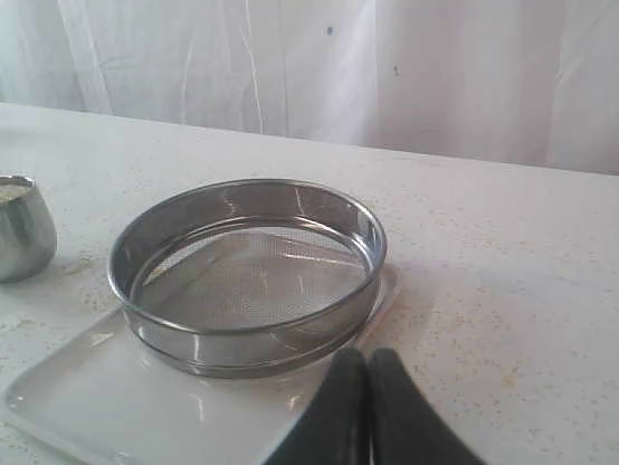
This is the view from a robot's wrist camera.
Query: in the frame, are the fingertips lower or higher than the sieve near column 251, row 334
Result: In the frame, the fingertips appear lower than the sieve near column 251, row 334.
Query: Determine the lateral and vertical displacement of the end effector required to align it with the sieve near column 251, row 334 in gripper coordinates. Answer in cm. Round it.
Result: The gripper should go 6cm to the left and 9cm down.
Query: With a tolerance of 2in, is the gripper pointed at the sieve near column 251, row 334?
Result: no
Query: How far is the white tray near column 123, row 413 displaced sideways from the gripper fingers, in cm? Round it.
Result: I'd say 14cm to the left.
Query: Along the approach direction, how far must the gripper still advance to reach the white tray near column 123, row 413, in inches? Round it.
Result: Still 7in.
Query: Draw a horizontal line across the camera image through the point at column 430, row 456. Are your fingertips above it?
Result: Yes.
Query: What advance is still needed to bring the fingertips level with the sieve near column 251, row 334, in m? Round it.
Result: Estimated 0.20m.
